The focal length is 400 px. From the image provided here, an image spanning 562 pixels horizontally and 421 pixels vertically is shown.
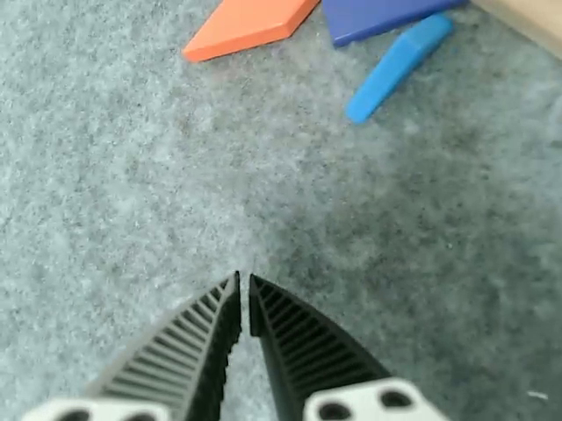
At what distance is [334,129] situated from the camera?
132 mm

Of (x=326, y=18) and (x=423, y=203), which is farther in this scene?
(x=326, y=18)

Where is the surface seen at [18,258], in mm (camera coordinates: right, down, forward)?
(-114, 24, 180)

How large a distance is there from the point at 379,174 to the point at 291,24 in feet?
0.205

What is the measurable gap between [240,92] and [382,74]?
5.4 centimetres

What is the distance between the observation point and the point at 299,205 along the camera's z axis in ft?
0.437

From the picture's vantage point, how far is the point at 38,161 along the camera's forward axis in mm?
185

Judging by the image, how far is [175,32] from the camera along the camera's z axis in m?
0.167

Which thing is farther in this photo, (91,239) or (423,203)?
(91,239)

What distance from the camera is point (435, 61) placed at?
0.124 meters

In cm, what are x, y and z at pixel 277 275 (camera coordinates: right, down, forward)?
(0.2, 2.3, 13.2)

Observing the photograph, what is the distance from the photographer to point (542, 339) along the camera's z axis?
4.07 inches

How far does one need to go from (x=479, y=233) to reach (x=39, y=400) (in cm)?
17.7

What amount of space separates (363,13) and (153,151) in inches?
3.64

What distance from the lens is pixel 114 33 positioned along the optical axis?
18.2 cm

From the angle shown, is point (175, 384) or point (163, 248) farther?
point (163, 248)

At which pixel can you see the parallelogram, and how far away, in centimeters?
(251, 26), 14.5 centimeters

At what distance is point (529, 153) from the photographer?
11.1 centimetres
